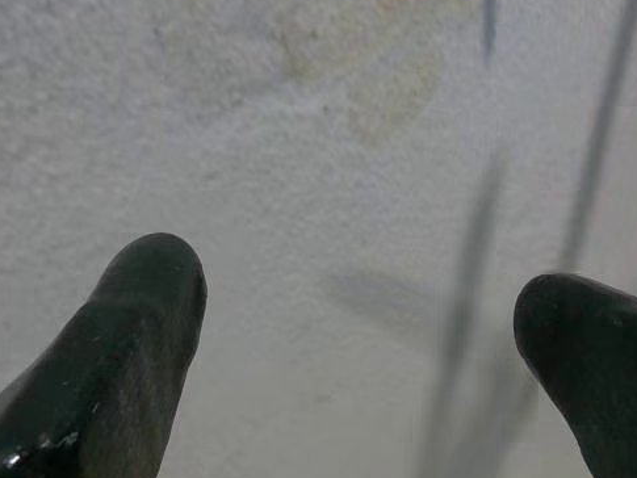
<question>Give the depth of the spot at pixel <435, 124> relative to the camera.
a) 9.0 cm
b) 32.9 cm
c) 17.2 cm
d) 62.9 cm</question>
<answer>c)</answer>
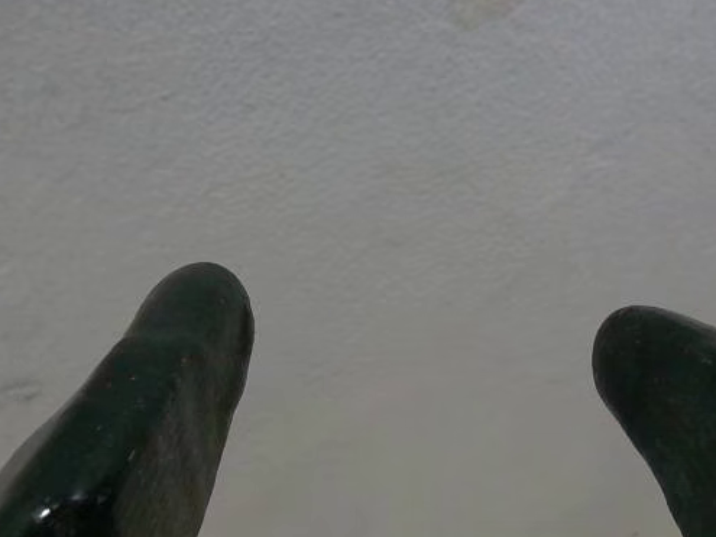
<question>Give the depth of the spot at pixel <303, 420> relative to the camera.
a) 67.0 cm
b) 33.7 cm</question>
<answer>b)</answer>
